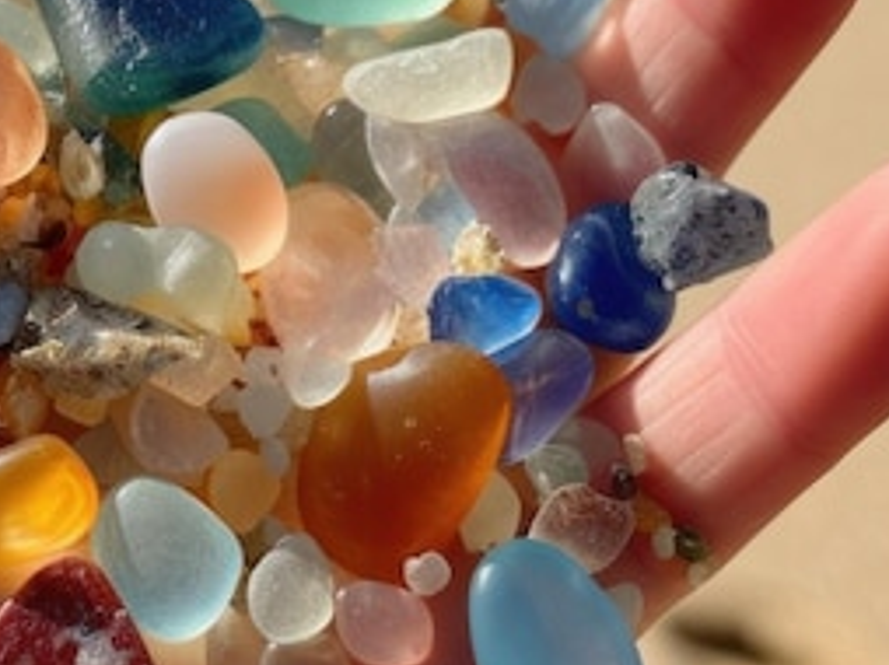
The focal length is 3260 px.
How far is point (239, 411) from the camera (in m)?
0.279
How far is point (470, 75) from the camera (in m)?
0.294
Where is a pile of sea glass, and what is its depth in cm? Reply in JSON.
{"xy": [236, 211], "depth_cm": 27.9}
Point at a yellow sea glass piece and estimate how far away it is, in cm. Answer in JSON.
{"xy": [15, 505], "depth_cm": 26.7}
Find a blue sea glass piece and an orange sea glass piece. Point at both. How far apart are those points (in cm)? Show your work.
Blue sea glass piece: pixel (131, 8), depth ≈ 28.7 cm
Orange sea glass piece: pixel (400, 453), depth ≈ 26.9 cm
Difference in the image plane ≈ 4.4 cm
Depth difference = 28.7 − 26.9 = 1.8 cm
Straight-line distance = √(difference in the image plane² + depth difference²) = √(4.4² + 1.8²) = 4.8 cm
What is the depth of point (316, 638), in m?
0.265
